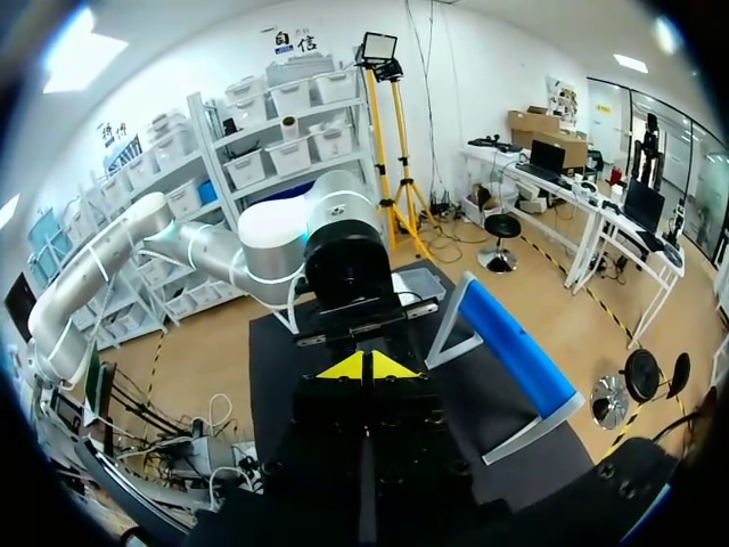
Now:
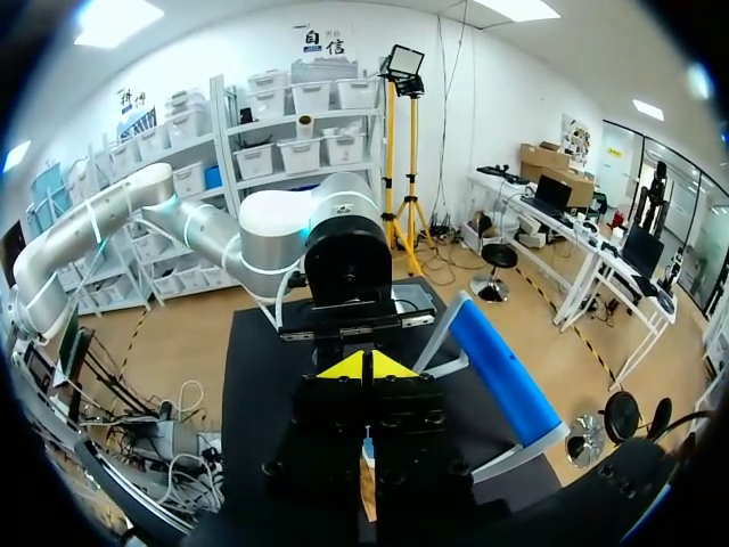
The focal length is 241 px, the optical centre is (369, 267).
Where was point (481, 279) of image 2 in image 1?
[487, 252]
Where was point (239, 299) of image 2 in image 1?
[253, 307]
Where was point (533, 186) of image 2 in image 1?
[527, 152]
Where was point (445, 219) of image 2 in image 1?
[444, 196]
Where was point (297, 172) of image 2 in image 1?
[290, 173]
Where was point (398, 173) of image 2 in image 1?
[390, 158]
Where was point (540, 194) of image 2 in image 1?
[534, 159]
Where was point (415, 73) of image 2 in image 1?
[391, 57]
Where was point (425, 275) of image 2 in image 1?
[431, 255]
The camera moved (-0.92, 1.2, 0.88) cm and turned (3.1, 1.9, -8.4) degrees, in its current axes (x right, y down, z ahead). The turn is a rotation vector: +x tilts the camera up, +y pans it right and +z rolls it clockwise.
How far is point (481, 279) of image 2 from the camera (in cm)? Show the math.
Match in image 1: (487, 252)
Lens distortion: too large to triangulate
Depth by eye ≈ 201.8 cm
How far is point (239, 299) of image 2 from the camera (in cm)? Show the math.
Match in image 1: (253, 307)
Lens distortion: too large to triangulate
Depth by eye ≈ 188.8 cm
